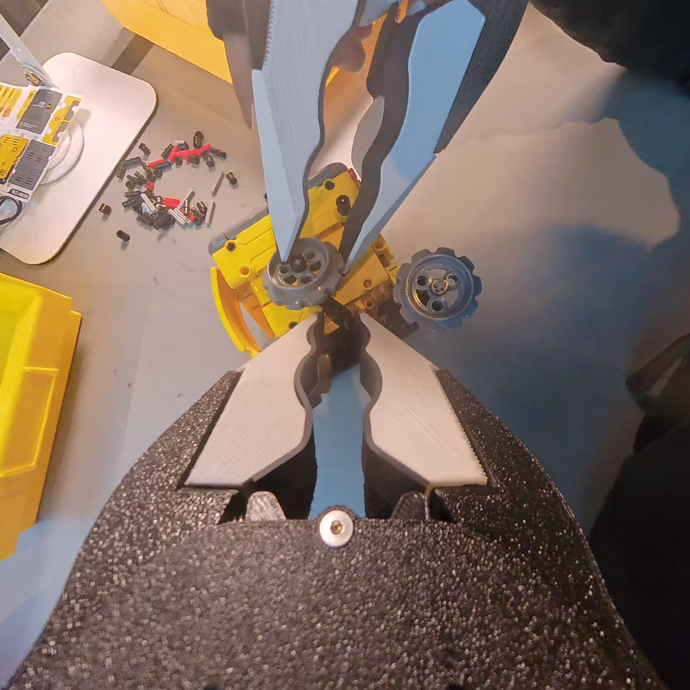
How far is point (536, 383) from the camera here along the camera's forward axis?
21.9 centimetres

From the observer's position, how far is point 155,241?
28.2 centimetres

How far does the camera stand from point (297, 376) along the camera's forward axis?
9.4 centimetres

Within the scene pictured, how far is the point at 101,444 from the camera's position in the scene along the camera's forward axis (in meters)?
0.254

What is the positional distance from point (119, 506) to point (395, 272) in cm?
14.7

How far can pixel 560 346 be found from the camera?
8.72 inches

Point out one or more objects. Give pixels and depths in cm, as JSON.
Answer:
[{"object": "sticker sheet", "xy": [33, 130], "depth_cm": 30.7}, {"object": "yellow brick-built vehicle model", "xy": [254, 246], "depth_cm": 16.2}, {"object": "yellow bin", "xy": [30, 373], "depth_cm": 22.2}]

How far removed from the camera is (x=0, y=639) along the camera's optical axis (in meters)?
0.236

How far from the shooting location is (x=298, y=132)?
0.101m

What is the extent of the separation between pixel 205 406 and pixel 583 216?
304 mm

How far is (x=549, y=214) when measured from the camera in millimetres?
239

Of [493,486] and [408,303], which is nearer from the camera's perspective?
[493,486]

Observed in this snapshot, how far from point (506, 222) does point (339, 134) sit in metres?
0.175

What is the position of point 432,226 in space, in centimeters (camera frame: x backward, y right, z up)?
(-25.0, 7.5, 10.3)

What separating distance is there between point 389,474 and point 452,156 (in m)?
0.287

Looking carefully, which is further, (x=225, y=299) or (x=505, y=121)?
(x=505, y=121)

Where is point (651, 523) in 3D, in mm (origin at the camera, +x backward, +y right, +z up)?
(-165, 175, -102)

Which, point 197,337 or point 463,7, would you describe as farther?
point 197,337
